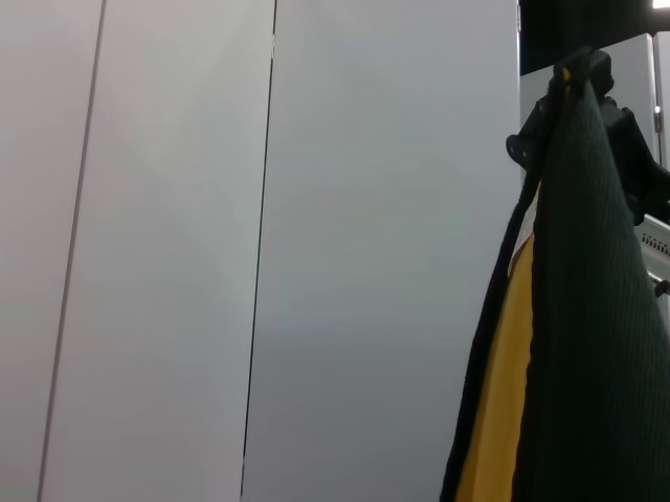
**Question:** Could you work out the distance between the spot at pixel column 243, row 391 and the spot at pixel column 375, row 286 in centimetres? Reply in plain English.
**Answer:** That's roughly 24.7 cm.

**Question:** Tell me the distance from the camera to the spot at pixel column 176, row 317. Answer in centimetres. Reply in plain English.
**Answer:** Close to 78.5 cm.

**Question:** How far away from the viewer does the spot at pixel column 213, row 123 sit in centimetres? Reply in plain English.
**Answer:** That's 89.8 cm.

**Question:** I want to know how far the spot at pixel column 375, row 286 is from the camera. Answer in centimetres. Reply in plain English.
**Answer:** 94.0 cm or so.

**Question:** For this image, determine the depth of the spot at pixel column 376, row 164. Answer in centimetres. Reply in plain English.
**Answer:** 99.0 cm from the camera.

